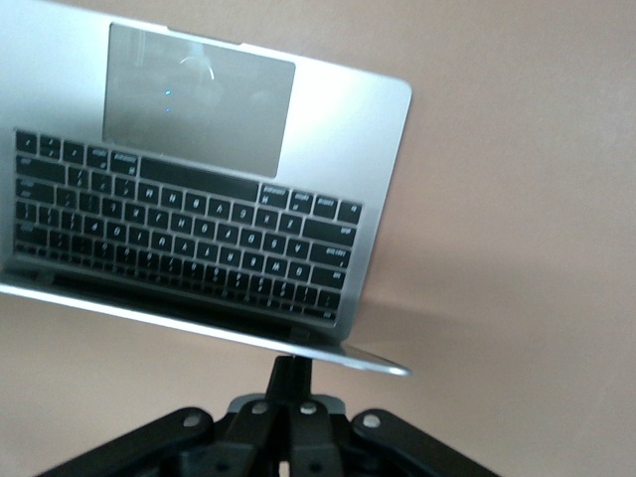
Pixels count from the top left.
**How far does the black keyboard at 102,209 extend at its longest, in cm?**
About 27.1 cm.

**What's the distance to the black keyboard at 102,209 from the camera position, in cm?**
About 30.2 cm.

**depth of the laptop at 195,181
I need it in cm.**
About 29.3 cm.

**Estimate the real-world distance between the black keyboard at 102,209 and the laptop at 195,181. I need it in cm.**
About 8.0 cm.

